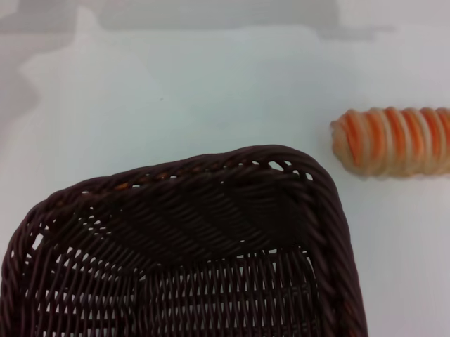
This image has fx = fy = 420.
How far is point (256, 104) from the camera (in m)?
0.419
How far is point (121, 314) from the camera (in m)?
0.303
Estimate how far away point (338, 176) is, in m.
0.390
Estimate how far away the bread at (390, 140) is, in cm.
38.4
